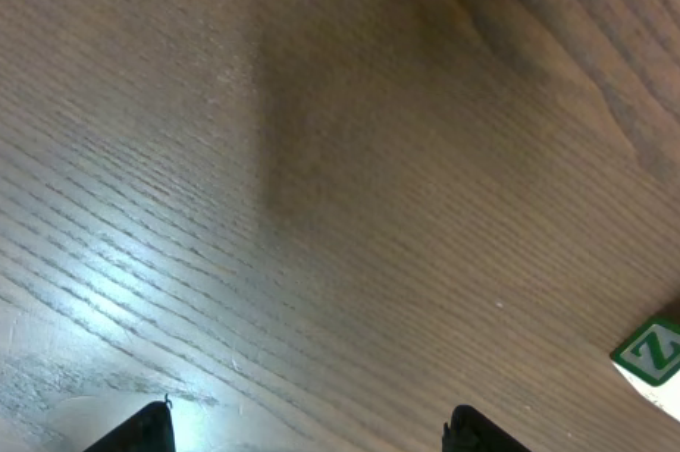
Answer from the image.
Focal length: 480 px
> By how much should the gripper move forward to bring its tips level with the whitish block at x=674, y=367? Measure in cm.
~9.2 centimeters
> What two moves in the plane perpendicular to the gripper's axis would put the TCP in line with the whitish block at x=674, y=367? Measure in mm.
right: 158 millimeters; down: 59 millimeters
